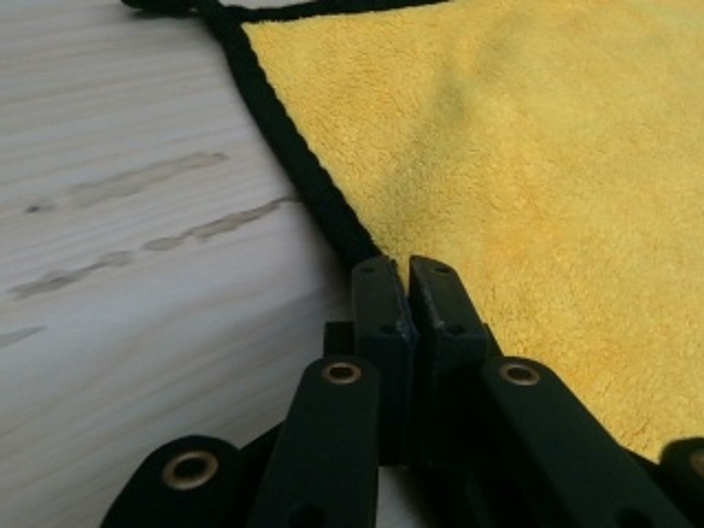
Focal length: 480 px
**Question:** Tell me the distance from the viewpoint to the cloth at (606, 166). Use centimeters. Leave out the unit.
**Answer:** 17.6

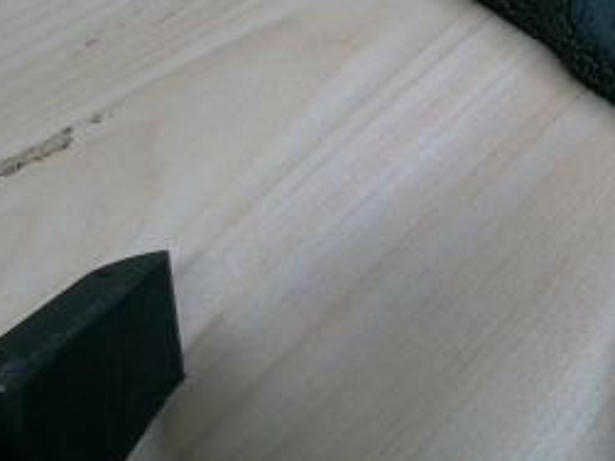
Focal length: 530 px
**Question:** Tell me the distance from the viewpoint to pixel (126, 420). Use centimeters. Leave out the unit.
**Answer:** 7.5

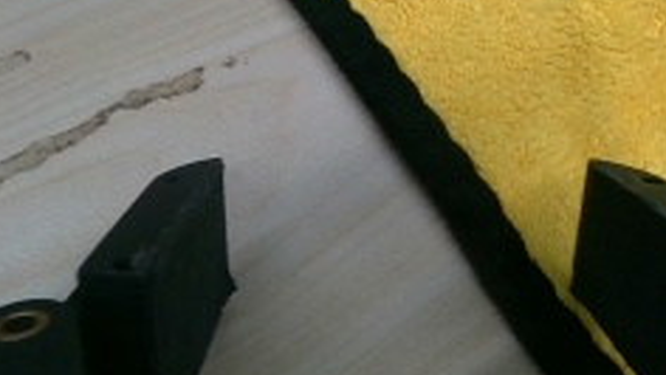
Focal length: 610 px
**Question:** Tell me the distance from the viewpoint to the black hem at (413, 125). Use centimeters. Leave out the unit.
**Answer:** 12.5

